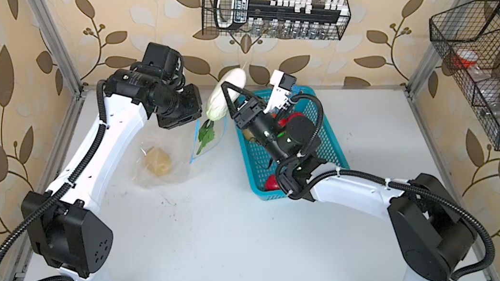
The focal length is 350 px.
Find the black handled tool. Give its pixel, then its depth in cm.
(233, 9), 85.3 cm
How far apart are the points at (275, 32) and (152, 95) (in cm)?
45.2
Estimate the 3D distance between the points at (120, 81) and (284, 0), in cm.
46.3
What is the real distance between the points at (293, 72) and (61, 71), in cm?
78.0
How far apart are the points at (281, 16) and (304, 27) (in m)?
0.076
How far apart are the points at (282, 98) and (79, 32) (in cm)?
72.4
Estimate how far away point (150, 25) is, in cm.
106.4
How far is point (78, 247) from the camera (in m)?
0.453
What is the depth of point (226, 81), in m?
0.736
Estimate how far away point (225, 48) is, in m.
1.139
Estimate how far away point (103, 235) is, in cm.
49.8
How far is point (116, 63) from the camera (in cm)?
118.3
